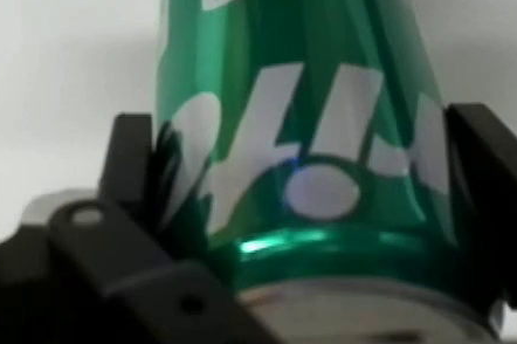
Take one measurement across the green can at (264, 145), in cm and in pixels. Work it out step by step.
Physical size ≈ 5.1 cm
Edge pixels: (158, 172), (441, 101)
Size in the image = √((441 − 158)² + (172 − 101)²) = 292 px
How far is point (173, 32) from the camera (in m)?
0.171
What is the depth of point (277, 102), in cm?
13.8
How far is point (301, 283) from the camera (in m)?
0.119
